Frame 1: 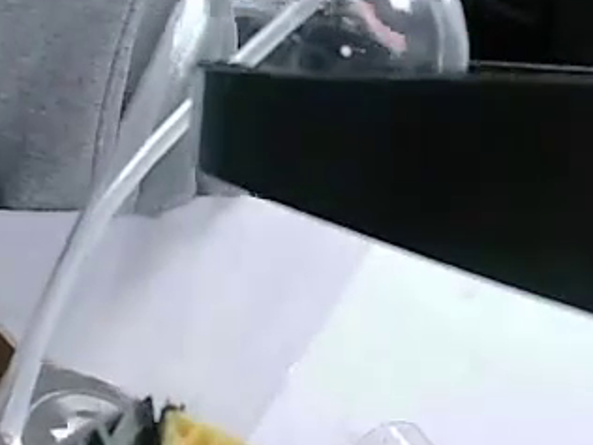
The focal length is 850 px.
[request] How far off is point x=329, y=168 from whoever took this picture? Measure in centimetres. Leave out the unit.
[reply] 9.6
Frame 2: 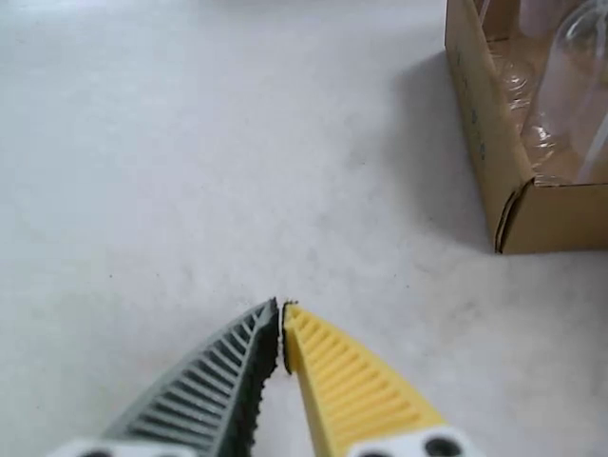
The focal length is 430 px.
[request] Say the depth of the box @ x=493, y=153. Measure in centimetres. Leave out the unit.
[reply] 19.9
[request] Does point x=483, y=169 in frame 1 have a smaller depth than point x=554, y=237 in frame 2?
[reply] Yep.
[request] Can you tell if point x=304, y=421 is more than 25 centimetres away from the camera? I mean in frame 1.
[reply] Yep.
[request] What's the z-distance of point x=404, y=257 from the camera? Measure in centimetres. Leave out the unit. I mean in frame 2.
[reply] 21.1
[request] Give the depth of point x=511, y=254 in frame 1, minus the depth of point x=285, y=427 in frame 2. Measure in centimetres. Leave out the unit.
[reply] -8.9
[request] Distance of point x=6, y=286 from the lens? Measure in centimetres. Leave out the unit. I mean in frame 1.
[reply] 45.6
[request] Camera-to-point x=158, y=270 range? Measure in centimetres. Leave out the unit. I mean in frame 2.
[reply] 23.4
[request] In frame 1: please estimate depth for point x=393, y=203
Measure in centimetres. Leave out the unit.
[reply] 9.4
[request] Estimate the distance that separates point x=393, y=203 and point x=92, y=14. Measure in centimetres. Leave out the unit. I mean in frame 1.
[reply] 40.9
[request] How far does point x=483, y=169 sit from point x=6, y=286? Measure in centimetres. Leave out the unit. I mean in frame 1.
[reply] 40.9
